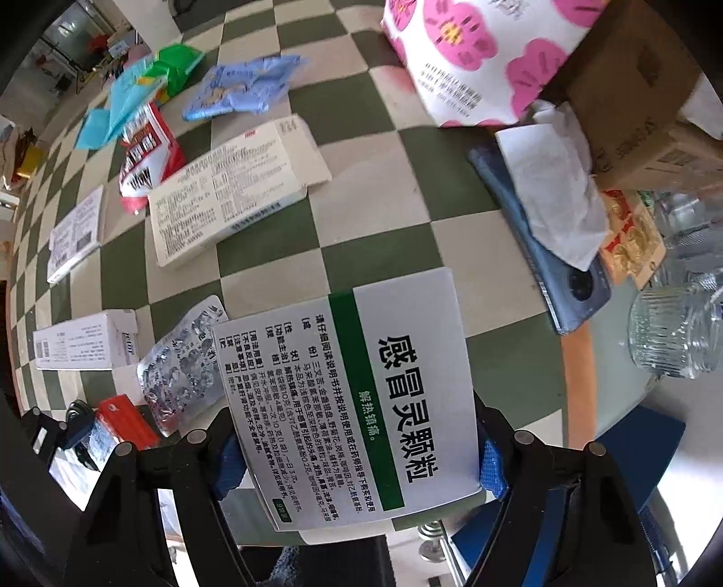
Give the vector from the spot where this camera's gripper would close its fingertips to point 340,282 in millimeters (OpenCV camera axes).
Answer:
(-13, -52, 43)

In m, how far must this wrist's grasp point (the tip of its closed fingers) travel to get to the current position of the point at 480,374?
0.087

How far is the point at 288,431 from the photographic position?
7.6 centimetres

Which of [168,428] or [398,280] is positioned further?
[168,428]

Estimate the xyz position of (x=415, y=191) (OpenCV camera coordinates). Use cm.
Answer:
(3.7, -7.8, 17.5)

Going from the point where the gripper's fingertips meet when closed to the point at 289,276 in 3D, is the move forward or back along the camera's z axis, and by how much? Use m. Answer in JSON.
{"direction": "forward", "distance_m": 0.045}

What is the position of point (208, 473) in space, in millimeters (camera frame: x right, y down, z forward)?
(-45, 49, 62)

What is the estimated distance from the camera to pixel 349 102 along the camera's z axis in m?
0.180

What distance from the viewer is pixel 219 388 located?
0.168m

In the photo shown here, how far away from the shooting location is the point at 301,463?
76mm

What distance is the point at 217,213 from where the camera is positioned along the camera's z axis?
0.167 meters

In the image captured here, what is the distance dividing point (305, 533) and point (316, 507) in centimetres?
14.5

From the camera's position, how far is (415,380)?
0.254ft

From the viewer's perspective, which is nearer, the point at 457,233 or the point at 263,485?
the point at 263,485

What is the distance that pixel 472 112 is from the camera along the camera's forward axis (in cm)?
14.8

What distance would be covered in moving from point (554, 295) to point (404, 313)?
0.504 ft

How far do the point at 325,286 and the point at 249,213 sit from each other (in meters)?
0.072

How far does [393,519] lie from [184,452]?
0.554 ft

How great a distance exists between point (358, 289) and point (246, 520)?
22.0 centimetres

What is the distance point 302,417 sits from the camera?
7.6 cm

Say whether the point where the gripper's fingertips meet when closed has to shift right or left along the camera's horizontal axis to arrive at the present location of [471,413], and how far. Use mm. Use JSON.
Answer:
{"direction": "right", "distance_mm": 34}

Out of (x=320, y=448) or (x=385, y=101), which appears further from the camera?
(x=385, y=101)

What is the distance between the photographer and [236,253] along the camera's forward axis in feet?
0.576

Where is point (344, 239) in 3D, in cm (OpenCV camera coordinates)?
(-1.0, -4.3, 17.4)

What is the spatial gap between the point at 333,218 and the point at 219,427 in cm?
14.1
